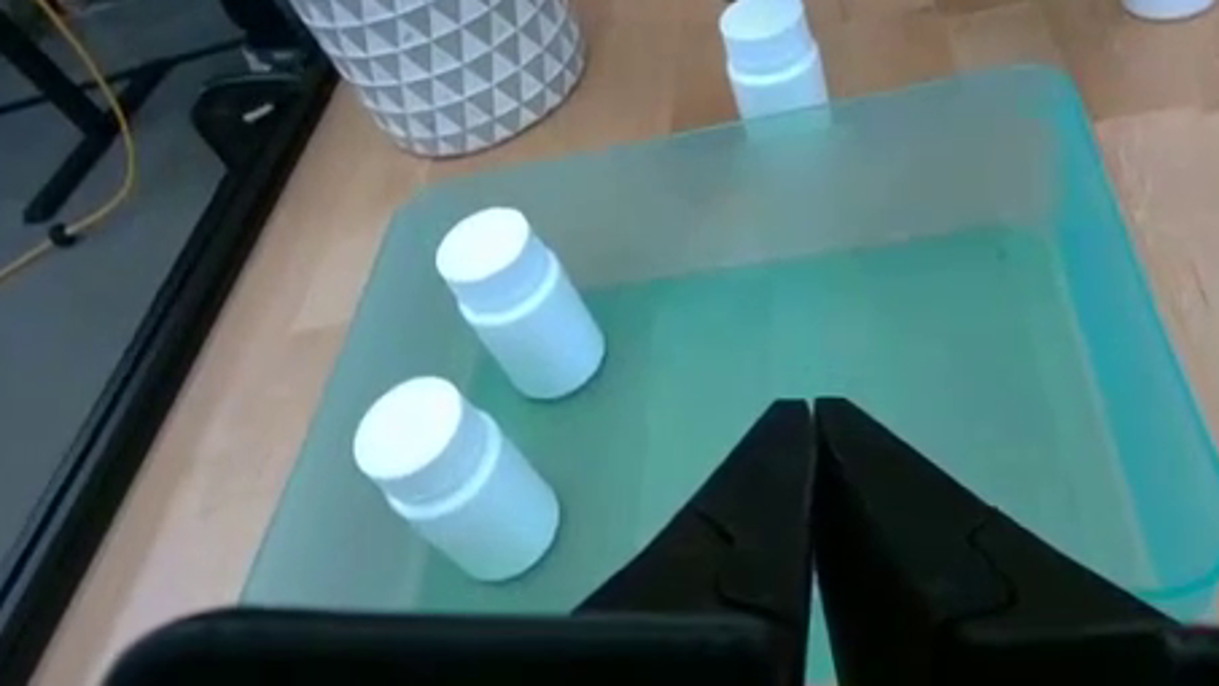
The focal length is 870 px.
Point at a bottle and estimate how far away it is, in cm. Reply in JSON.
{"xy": [499, 267], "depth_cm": 29.6}
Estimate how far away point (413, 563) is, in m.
0.305
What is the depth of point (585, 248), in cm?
35.9
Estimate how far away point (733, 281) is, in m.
0.356
